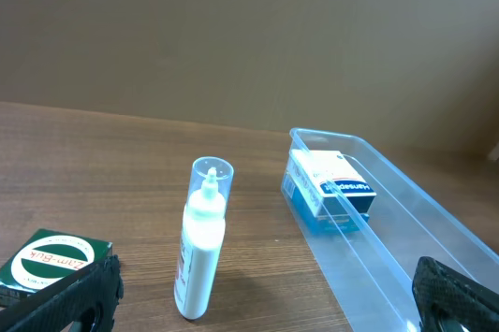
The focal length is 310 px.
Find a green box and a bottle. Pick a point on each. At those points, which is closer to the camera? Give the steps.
Green box: at (55, 252), depth ≈ 25.3 cm
Bottle: at (203, 225), depth ≈ 21.4 cm
Compare the depths: 21.4 < 25.3
Closer to the camera: bottle
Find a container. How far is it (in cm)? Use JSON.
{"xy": [367, 257], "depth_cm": 27.2}
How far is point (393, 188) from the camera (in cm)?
41.3
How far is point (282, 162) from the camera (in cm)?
56.2
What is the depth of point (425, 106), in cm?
76.8
